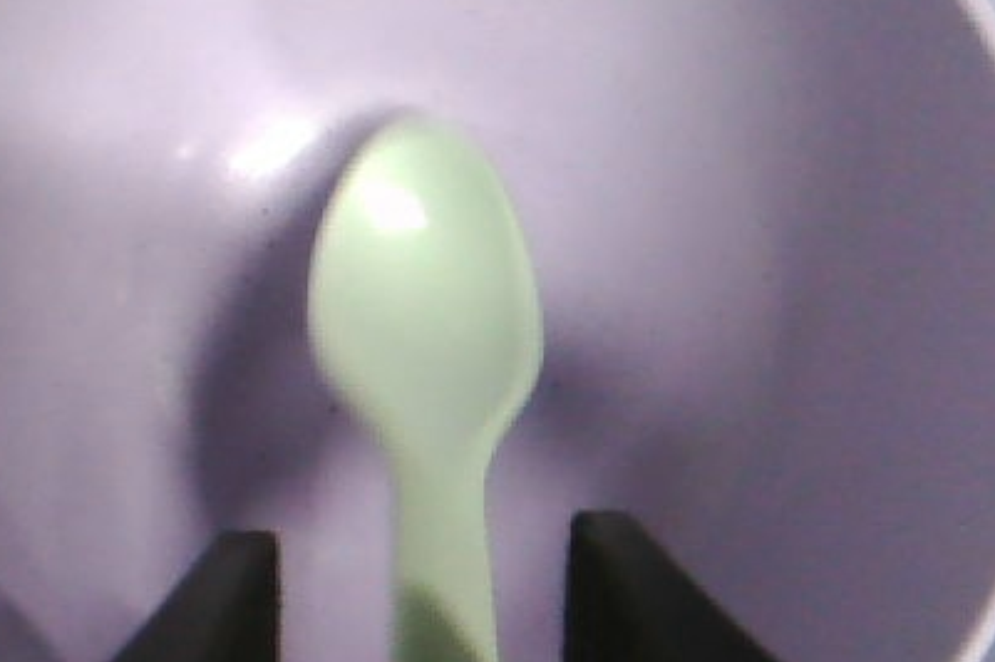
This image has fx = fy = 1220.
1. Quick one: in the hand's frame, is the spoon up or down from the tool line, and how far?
1.0 centimeters up
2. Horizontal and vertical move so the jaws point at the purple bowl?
4.6 centimeters to the right, 3.6 centimeters up
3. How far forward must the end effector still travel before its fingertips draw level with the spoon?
4.8 centimeters
